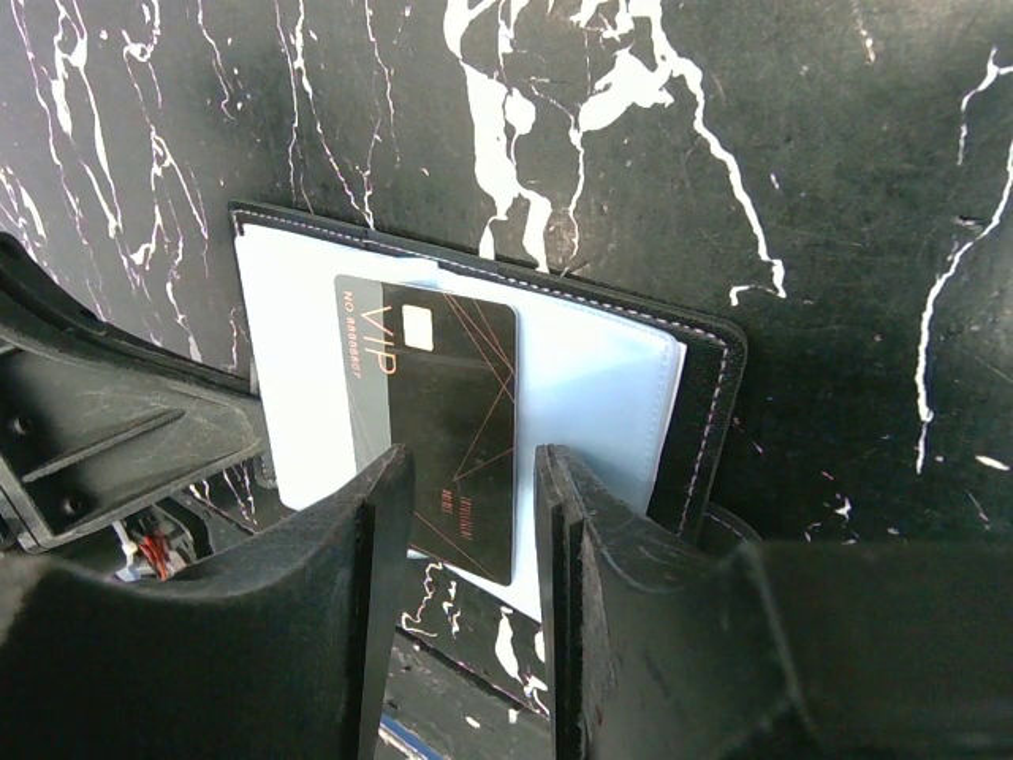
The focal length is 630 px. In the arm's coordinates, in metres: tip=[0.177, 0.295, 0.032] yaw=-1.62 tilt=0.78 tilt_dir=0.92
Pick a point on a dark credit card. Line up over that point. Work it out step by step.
Dark credit card: at (443, 428)
Going straight down, the gripper lands at: (498, 440)
Gap right in the image: about -0.017 m
Gap up in the image: about -0.002 m
Image right, in the arm's axes = (cos(yaw), sin(yaw)) = (cos(-1.62), sin(-1.62)) = (-0.049, -0.999)
Image up, in the arm's axes = (-sin(yaw), cos(yaw)) = (0.999, -0.049)
Move = gap right * image right + gap up * image up = -0.017 * (-0.049, -0.999) + (-0.002) * (0.999, -0.049) = (-0.001, 0.017) m
Target = tip + move = (0.177, 0.295) + (-0.001, 0.017) = (0.176, 0.312) m
Length of the move = sqrt((-0.001)^2 + 0.017^2) = 0.017 m
Lined up already (within 0.02 m)? 0.017 < 0.02, so yes
